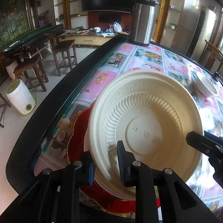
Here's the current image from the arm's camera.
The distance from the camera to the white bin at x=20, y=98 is 84.5 cm.
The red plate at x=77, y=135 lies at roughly 14.4 cm from the camera.
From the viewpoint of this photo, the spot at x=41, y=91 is 121.0 cm away.
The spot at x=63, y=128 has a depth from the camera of 19.0 cm.
